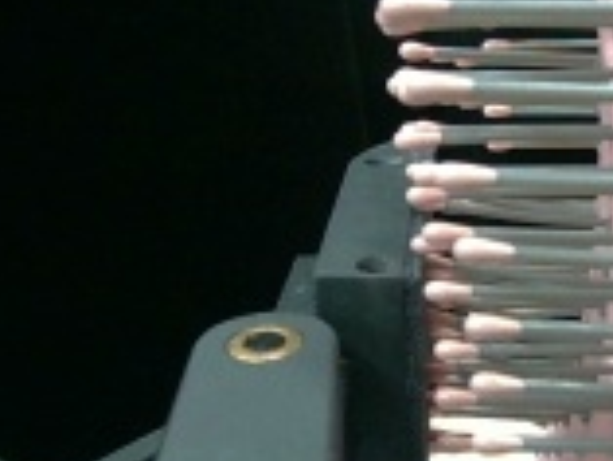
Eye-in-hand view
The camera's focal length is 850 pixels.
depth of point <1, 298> 117.2 cm
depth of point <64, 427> 124.9 cm
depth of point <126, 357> 126.1 cm
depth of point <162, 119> 120.8 cm
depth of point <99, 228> 120.4 cm
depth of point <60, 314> 120.8 cm
